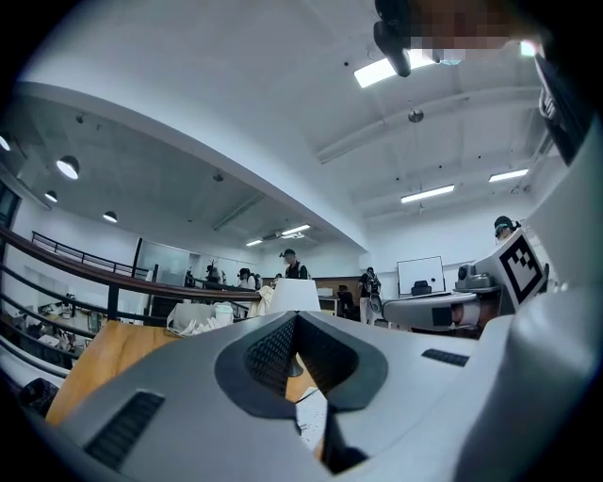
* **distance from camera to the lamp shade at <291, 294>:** 1.4 feet
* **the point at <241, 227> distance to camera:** 17.0 feet
